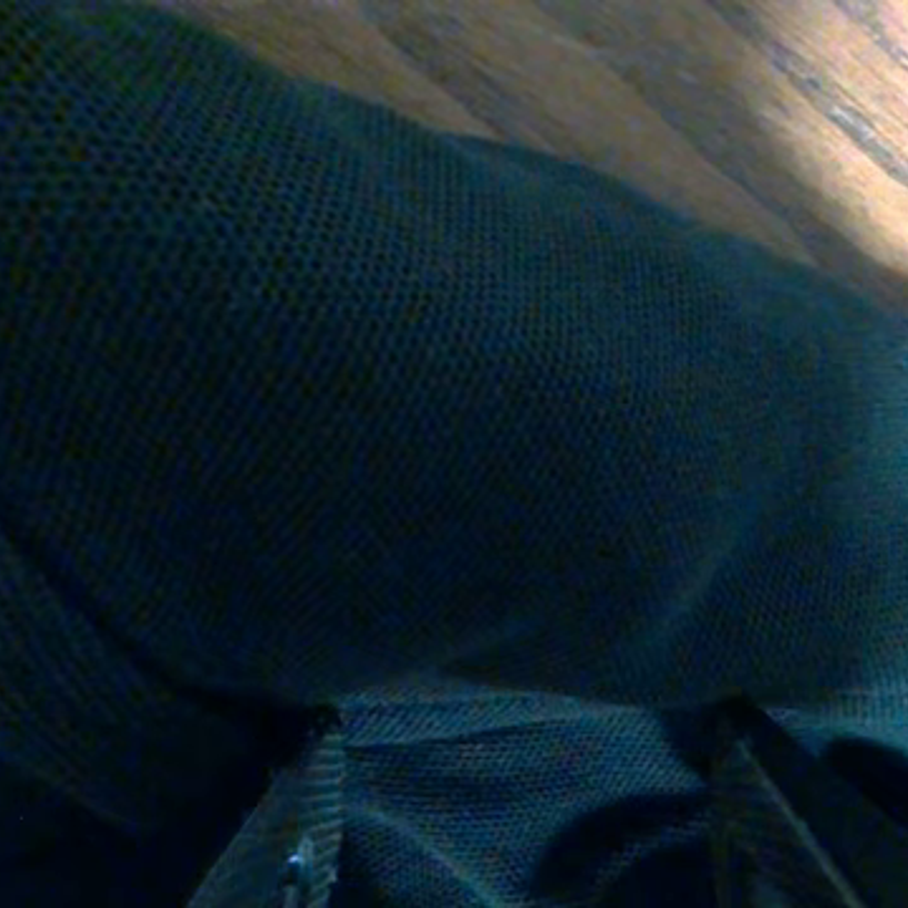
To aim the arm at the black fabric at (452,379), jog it 0.4 cm left and 4.6 cm up.
